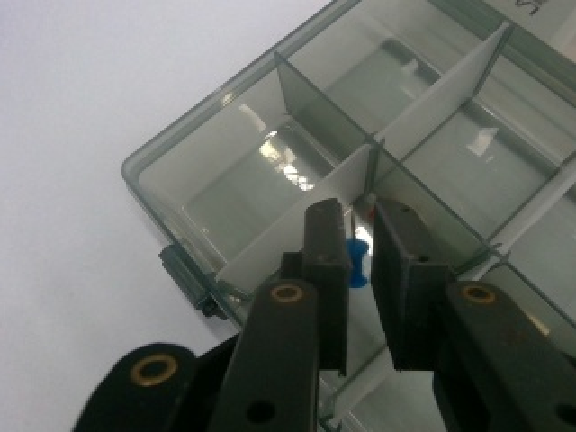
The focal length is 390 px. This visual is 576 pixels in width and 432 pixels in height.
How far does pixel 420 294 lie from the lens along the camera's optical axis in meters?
0.07

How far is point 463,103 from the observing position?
0.523 feet

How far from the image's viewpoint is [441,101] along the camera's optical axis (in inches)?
5.27

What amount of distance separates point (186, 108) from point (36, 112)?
2.75 inches

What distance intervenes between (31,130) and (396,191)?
164 mm

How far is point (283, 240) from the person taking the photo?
12.4cm

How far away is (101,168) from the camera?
0.17m

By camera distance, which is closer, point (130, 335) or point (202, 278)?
point (202, 278)

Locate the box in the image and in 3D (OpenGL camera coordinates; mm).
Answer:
(495, 153), at (84, 25, -152)

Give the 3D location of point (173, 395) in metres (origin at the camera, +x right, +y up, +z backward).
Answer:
(-0.015, -0.024, -0.054)

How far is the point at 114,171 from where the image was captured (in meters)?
0.17

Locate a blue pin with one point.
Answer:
(359,263)

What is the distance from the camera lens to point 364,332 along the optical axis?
0.14 meters

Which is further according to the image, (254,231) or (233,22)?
(233,22)

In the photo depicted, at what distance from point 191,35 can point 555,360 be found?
0.19 metres

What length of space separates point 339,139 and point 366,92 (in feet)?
0.13

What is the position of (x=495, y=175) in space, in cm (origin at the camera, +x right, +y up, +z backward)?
(8.3, 1.6, -14.9)

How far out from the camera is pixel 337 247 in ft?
0.26

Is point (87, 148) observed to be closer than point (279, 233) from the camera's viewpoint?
No

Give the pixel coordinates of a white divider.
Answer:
[299,224]
